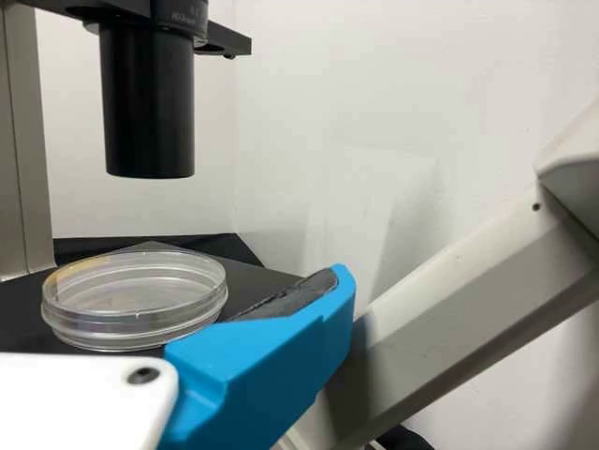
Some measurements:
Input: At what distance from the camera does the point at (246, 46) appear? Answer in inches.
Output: 10.2 inches.
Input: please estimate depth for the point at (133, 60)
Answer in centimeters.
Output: 19.2 centimeters.
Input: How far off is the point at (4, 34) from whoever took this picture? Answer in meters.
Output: 0.265 meters.
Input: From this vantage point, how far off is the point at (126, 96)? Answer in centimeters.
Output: 19.7 centimeters.
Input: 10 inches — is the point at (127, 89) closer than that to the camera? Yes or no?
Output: Yes.
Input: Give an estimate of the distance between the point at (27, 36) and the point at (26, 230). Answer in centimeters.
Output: 13.0 centimeters.
